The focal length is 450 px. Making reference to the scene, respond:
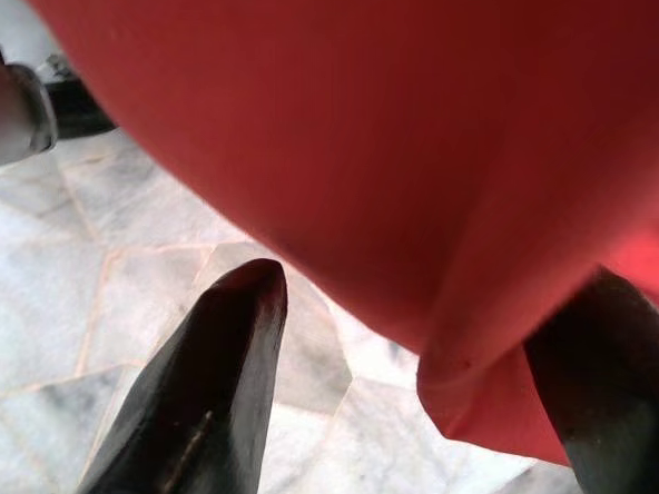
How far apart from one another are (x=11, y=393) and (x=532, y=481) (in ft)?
3.295

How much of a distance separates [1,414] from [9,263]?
0.233m

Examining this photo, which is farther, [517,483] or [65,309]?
[517,483]

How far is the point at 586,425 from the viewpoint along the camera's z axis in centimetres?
7.0

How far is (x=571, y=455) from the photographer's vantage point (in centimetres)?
7.4

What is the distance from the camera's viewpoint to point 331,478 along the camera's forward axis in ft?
2.696

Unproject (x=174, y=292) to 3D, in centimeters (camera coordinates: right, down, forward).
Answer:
(-23.1, 6.7, 65.4)

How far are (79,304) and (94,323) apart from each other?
0.035 metres

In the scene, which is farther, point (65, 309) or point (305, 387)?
point (305, 387)

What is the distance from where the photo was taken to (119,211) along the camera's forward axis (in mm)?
615

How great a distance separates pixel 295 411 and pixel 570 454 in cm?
73.9

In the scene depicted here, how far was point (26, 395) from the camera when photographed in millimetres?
647

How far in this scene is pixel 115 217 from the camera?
0.616 metres

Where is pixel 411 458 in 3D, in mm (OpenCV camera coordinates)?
(158, 411, 860)

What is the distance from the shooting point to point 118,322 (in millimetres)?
651

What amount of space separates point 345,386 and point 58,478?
18.81 inches

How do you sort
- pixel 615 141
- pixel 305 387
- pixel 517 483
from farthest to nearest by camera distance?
pixel 517 483, pixel 305 387, pixel 615 141

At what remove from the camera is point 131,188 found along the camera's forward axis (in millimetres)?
612

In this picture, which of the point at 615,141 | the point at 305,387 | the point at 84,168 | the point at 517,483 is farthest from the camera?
the point at 517,483

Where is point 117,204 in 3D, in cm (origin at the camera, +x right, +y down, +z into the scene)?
(-29.8, -6.0, 61.2)

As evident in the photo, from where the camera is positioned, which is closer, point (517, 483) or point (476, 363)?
point (476, 363)

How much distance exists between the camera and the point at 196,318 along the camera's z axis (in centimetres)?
6.8
